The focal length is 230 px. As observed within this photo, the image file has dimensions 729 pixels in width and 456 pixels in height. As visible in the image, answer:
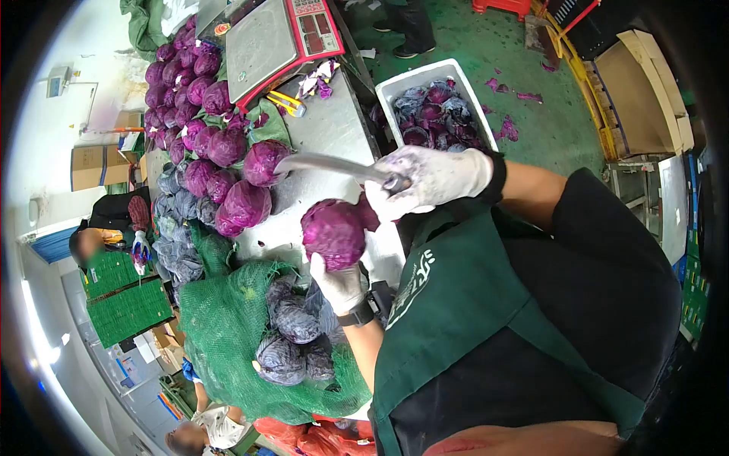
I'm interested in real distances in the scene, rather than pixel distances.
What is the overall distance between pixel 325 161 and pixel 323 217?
0.169m

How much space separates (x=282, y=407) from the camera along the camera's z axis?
630 mm

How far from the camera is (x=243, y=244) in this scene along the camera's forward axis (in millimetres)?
682

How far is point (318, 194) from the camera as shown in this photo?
0.546 meters

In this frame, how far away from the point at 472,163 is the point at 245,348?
0.651 meters

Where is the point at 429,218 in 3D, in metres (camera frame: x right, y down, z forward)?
(0.154, -0.012, 0.507)

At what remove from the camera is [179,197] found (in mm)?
646

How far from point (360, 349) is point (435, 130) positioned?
0.909 metres

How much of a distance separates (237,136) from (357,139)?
1.076ft

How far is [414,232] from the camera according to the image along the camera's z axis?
1.738ft

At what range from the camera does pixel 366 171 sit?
8.00 inches

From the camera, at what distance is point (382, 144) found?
1.059m

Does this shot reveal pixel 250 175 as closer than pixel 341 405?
Yes

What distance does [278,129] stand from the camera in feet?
1.773

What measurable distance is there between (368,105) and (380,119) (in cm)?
9.7

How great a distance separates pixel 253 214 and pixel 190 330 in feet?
1.410

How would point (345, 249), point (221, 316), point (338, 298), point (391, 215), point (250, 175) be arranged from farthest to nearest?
1. point (221, 316)
2. point (250, 175)
3. point (338, 298)
4. point (345, 249)
5. point (391, 215)

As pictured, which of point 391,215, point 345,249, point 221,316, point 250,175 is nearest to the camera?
point 391,215

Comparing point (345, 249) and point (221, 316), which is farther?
point (221, 316)

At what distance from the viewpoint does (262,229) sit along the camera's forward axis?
636mm

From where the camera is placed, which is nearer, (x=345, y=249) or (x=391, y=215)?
(x=391, y=215)

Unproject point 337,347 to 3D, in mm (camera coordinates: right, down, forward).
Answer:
(-57, 305, 516)

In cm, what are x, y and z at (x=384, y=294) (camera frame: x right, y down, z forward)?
(4.1, 12.4, 39.6)
